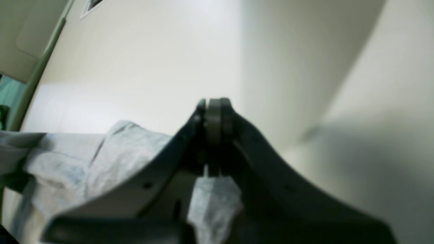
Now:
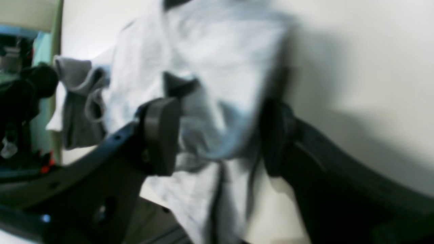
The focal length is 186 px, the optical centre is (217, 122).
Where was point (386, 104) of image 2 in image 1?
out of view
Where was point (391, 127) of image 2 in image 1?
out of view
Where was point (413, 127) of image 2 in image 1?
out of view
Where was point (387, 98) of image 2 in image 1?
out of view
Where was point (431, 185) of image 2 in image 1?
out of view
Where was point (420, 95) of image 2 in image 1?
out of view
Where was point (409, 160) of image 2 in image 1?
out of view
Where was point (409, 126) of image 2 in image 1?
out of view
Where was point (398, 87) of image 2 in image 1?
out of view
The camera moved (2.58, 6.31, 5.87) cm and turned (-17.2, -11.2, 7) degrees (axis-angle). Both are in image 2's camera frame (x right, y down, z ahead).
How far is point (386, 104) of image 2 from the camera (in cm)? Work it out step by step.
Same point in image 1: out of view, so can't triangulate
Estimated depth ≈ 8.7 cm
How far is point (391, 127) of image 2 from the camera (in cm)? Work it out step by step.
Same point in image 1: out of view, so can't triangulate
Estimated depth ≈ 8.7 cm
